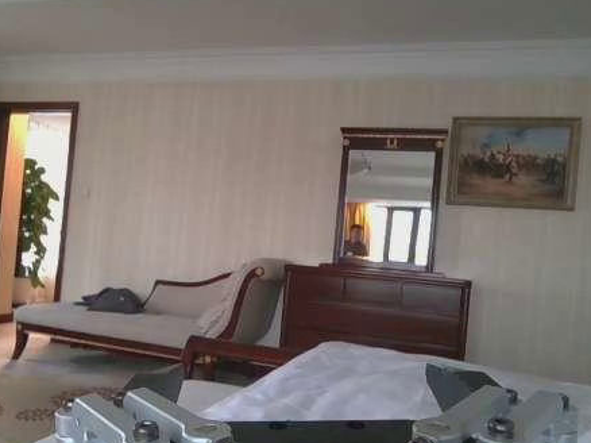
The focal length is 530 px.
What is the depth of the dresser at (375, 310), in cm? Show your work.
True span ≈ 108.2 cm
Opposite edges: (285, 306), (467, 315)
Apparent span = √((467 − 285)² + (315 − 306)²) = 182 px
Distance = focal length × true span ÷ apparent span = 530 × 108.2 ÷ 182 = 315.1 cm
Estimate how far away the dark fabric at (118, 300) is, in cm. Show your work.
True span ≈ 43.7 cm
Opposite edges: (82, 300), (139, 300)
Apparent span = 139 − 82 = 57 px
Distance = focal length × true span ÷ apparent span = 530 × 43.7 ÷ 57 = 406.3 cm
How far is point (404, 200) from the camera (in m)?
3.55
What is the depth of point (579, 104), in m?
3.29
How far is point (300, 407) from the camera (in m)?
1.07
